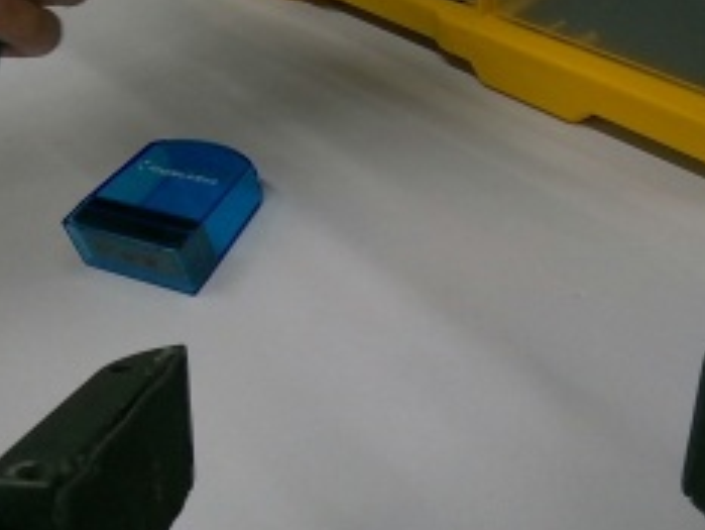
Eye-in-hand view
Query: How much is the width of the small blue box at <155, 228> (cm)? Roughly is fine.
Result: A grasp on the small blue box at <155, 228> requires a jaw opening of about 6cm.
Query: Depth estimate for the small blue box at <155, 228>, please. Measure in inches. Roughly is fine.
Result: From where the picture was taken, the small blue box at <155, 228> is about 9in away.
